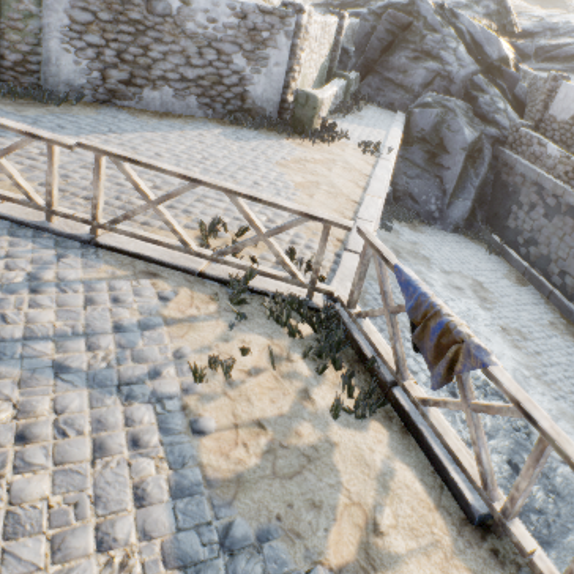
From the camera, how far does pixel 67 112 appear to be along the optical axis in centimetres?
1112

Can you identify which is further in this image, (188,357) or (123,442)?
(188,357)

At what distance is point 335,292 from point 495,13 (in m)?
26.2

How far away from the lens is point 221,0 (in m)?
11.7

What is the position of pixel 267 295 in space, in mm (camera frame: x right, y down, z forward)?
(-204, 78, 6522)

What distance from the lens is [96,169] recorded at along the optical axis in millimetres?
6468

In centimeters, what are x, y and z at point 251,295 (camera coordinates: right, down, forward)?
(-40, 8, 650)

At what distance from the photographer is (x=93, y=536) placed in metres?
3.78

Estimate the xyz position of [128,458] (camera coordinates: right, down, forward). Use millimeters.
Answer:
(-1170, 1281, 4316)

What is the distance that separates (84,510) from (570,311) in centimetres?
1441

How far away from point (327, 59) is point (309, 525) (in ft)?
55.8

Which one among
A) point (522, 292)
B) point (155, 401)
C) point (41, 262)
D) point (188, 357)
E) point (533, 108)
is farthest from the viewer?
point (533, 108)

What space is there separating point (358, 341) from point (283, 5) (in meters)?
10.3

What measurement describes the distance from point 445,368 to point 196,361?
2.45 metres

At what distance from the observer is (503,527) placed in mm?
4052

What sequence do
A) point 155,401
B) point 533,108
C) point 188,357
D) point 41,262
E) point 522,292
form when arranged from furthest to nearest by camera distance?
point 533,108
point 522,292
point 41,262
point 188,357
point 155,401

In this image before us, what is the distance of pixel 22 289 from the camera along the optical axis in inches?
231

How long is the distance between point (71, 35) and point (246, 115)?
428 cm

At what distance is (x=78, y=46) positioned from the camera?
11.4 m

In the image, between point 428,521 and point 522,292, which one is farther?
point 522,292

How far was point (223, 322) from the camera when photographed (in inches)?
234

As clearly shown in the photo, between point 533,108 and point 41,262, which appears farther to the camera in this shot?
point 533,108

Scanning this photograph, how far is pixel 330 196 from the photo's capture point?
10.0 metres
